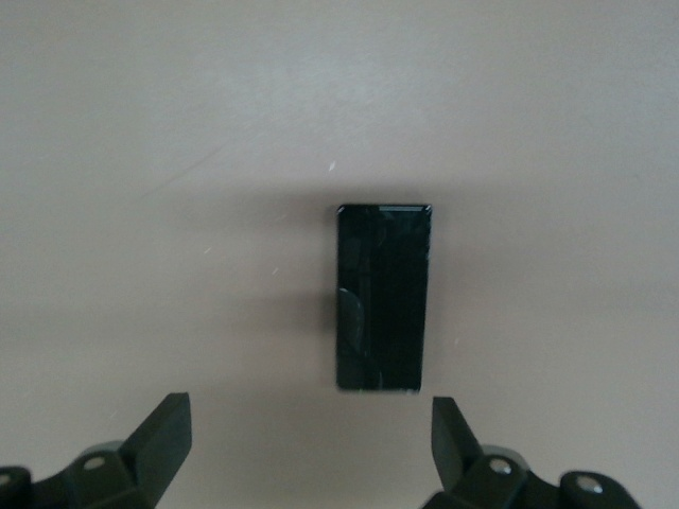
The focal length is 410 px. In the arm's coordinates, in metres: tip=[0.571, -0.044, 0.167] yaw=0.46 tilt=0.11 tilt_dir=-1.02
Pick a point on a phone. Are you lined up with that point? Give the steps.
Phone: pixel (383, 239)
Spot straight below the gripper: (324, 281)
Error right in the image ≈ 0.045 m
Error up in the image ≈ 0.037 m
Image right, in the arm's axes = (cos(yaw), sin(yaw)) = (cos(0.46), sin(0.46)) = (0.896, 0.444)
Image up, in the arm's axes = (-sin(yaw), cos(yaw)) = (-0.444, 0.896)
Move = error right × image right + error up × image up = 0.045 × (0.896, 0.444) + 0.037 × (-0.444, 0.896) = (0.024, 0.053) m
Target = tip + move = (0.571, -0.044) + (0.024, 0.053) = (0.595, 0.009) m
Distance to move = √(0.024² + 0.053²) = 0.058 m
Lined up (within 0.02 m)? 0.058 ≥ 0.02, so no
